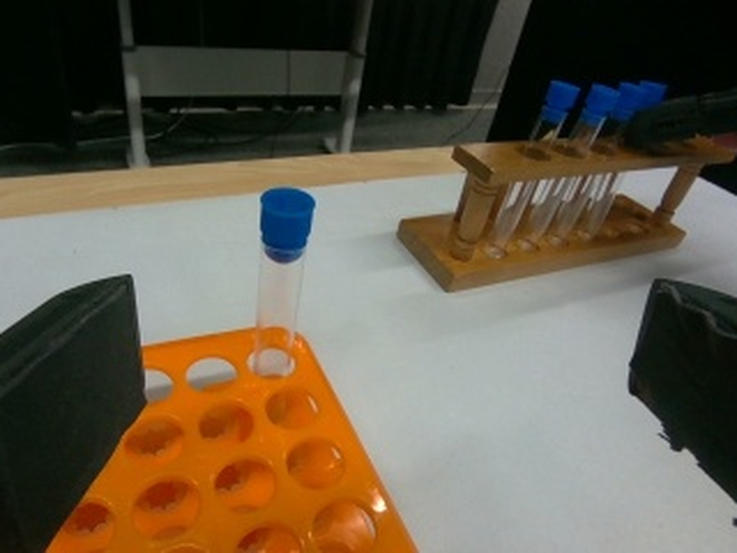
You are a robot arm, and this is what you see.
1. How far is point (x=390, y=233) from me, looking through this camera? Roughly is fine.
Roughly 37 cm from the viewpoint.
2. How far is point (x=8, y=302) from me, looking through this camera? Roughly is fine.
Roughly 25 cm from the viewpoint.
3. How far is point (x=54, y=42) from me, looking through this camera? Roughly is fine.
Roughly 127 cm from the viewpoint.
